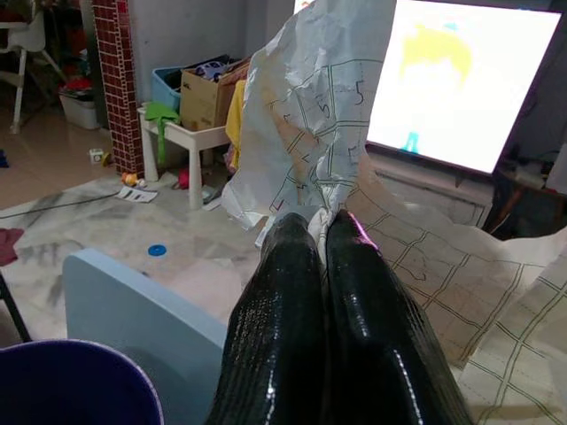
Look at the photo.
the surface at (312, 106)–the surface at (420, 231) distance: 6.2 cm
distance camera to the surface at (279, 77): 12.6 cm
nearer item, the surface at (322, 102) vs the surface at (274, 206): The surface at (322, 102)
